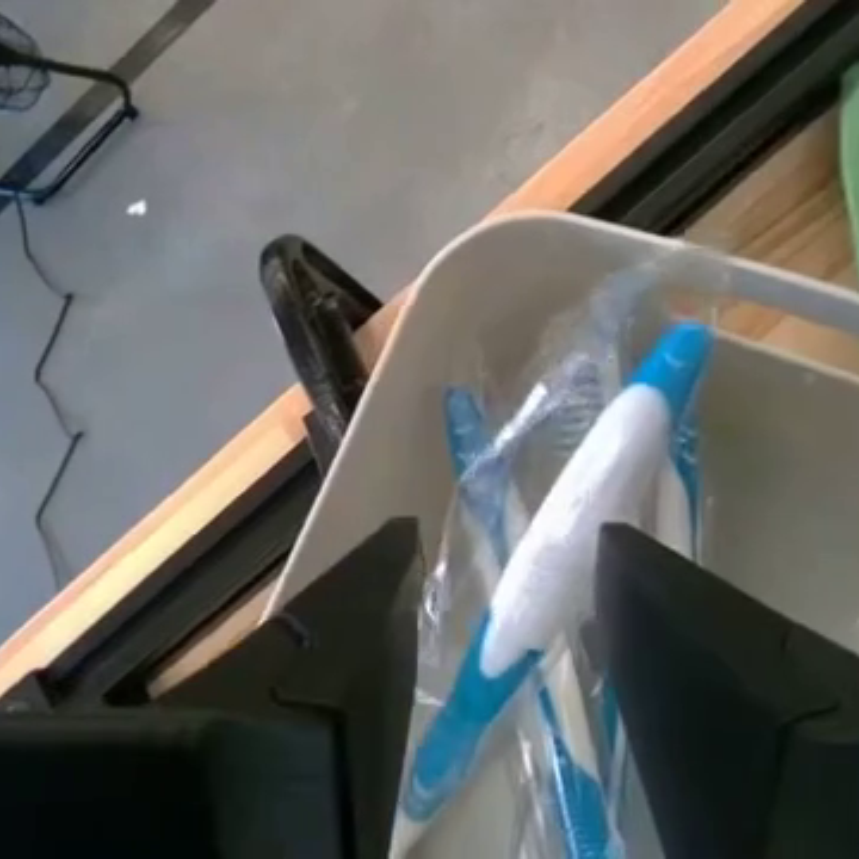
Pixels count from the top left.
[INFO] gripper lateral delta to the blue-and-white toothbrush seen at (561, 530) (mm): 10 to the right
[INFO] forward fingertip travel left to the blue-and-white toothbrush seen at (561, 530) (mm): 21
